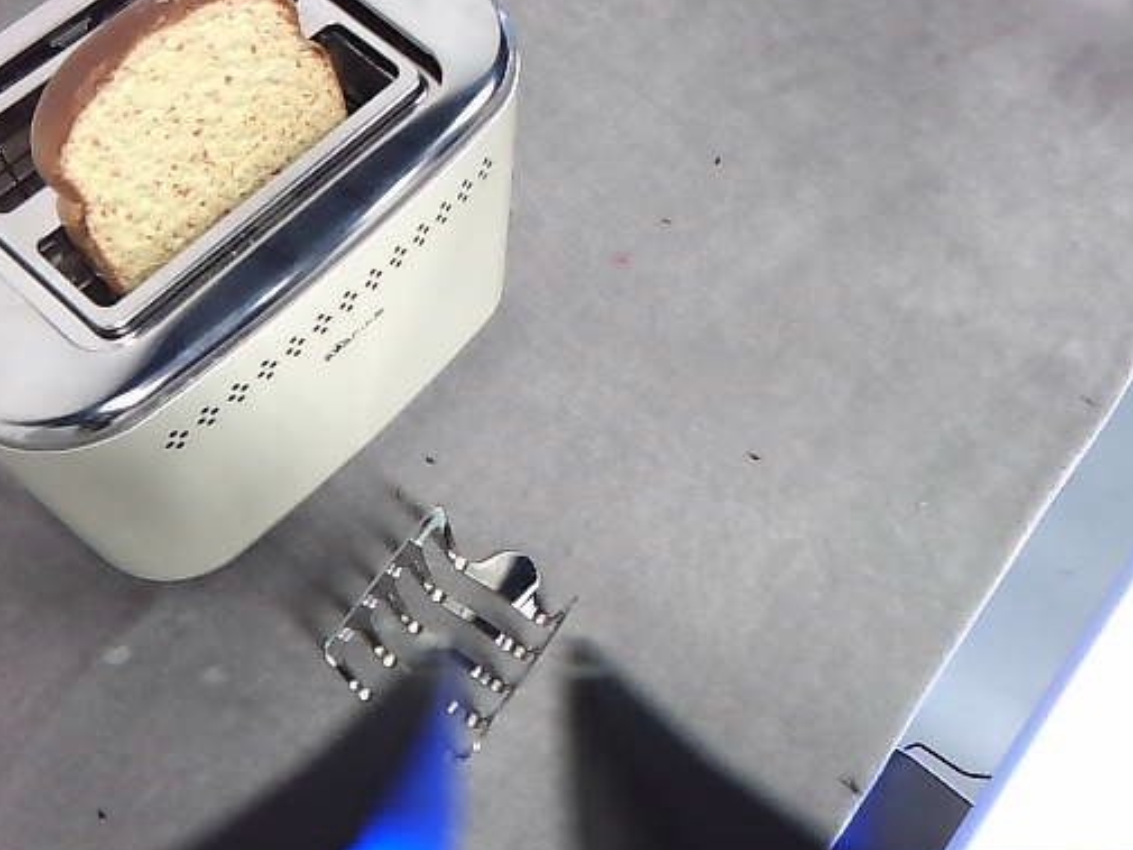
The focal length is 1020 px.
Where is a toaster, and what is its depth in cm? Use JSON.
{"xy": [169, 411], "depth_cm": 34.0}
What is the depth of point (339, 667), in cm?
47.2
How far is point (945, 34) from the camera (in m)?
0.640
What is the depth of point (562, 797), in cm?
45.4
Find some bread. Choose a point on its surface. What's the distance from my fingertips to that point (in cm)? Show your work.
Where the fingertips would meet: pixel (507, 673), depth: about 13.3 cm
Bread: pixel (189, 97), depth: about 33.1 cm
Ahead = object depth - fingertip depth = 33.1 - 13.3 = 19.8 cm
Right of the fingertips: about -10.3 cm
Down from the fingertips: about -14.7 cm
Total distance = sqrt(ahead^2 + right^2 + down^2) = sqrt(19.8^2 + (-10.3)^2 + (-14.7)^2) = 26.7 cm
